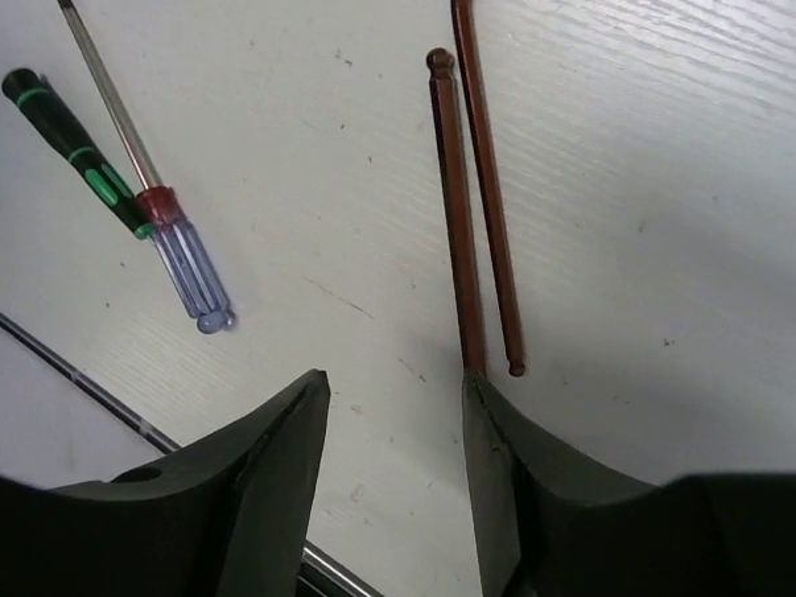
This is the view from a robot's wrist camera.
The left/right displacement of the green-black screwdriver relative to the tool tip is 18.2 cm left.
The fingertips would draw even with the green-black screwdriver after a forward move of 16.2 cm.
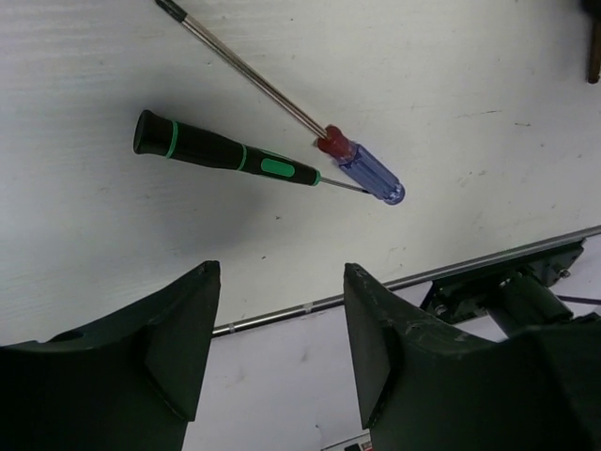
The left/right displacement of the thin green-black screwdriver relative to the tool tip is 5.1 cm left.
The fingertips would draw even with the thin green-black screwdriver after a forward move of 4.8 cm.
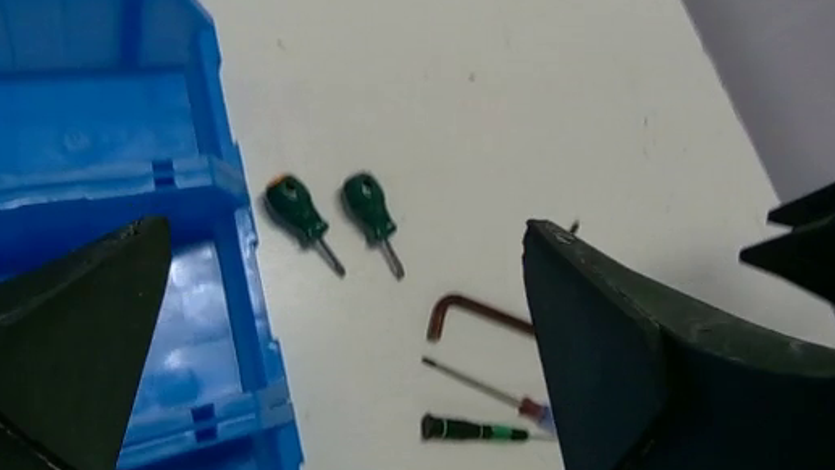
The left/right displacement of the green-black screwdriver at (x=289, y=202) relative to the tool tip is 5.7 cm left.
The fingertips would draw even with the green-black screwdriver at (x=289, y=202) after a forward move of 21.7 cm.
